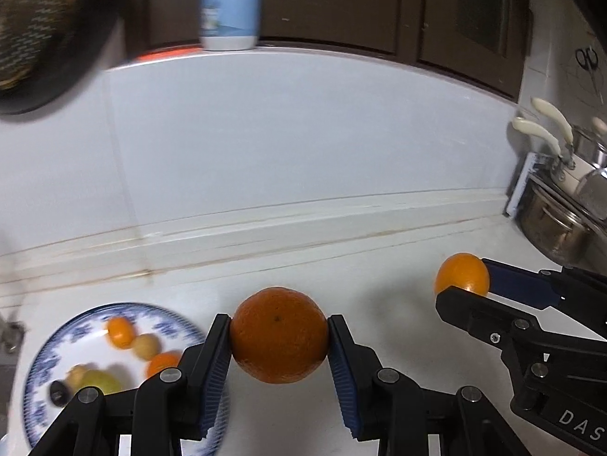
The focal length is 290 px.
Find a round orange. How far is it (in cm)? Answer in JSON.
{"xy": [278, 328], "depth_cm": 9.9}
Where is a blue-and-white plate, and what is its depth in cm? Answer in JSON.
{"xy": [81, 341], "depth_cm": 24.2}
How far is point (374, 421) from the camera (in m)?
0.07
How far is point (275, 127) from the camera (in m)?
0.29
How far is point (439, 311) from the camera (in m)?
0.13
